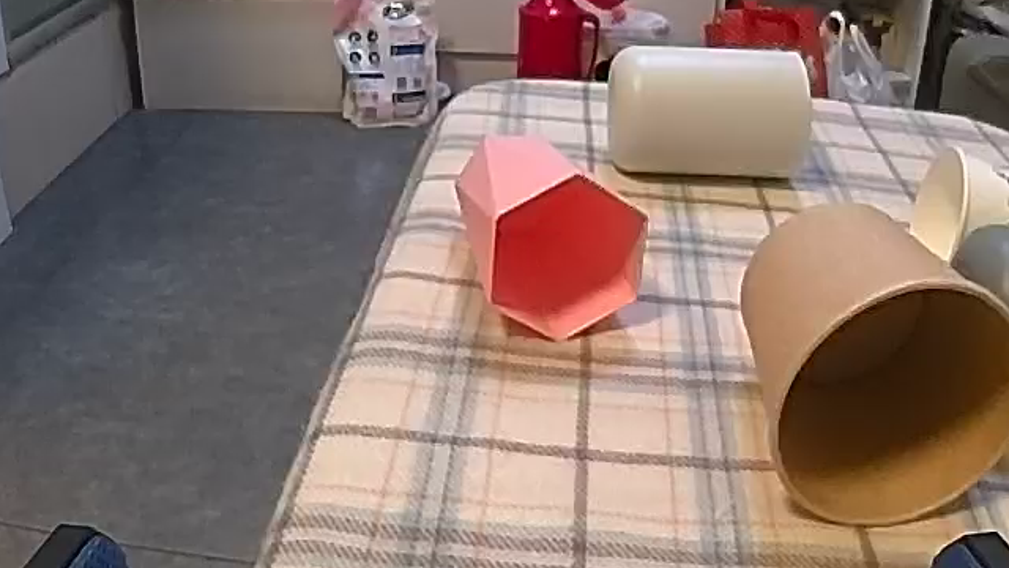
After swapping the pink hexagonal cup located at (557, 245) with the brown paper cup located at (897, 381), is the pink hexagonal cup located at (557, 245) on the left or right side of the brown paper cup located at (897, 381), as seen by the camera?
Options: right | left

right

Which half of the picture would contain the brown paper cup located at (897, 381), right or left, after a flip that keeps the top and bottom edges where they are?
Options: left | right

left

